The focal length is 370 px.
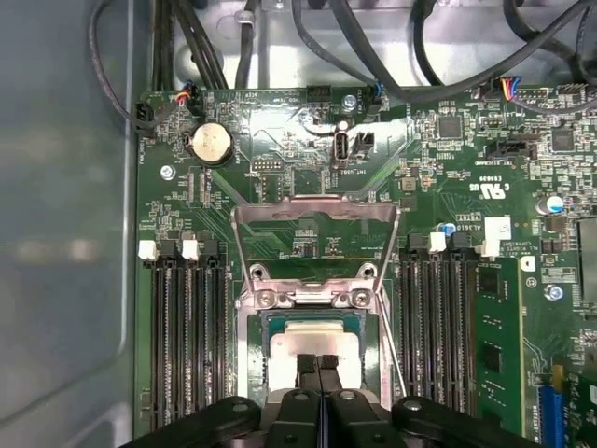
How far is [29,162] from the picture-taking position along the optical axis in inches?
4.71

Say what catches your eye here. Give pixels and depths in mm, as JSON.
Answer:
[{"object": "coin cell battery", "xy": [212, 143], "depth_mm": 186}, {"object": "motherboard", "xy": [448, 187], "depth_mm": 189}]

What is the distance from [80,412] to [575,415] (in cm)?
21.0

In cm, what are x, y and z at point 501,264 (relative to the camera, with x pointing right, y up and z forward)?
(8.9, -1.6, 16.0)

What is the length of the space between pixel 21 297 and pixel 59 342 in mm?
26

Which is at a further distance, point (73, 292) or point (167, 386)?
point (167, 386)

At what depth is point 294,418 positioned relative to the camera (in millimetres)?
99

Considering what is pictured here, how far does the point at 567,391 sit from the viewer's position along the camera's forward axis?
16.6 centimetres

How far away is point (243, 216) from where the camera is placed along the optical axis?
177mm

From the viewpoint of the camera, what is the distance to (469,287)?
0.179 meters

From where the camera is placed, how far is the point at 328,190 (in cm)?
18.9

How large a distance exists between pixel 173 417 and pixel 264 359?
5.3 centimetres

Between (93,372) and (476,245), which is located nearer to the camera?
(93,372)

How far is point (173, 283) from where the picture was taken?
0.605 feet

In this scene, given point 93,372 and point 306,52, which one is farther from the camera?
point 306,52

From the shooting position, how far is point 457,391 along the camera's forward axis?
0.589ft

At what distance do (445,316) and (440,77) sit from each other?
5.12 inches

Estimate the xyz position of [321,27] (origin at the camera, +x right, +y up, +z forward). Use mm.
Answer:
(14, 113, 208)
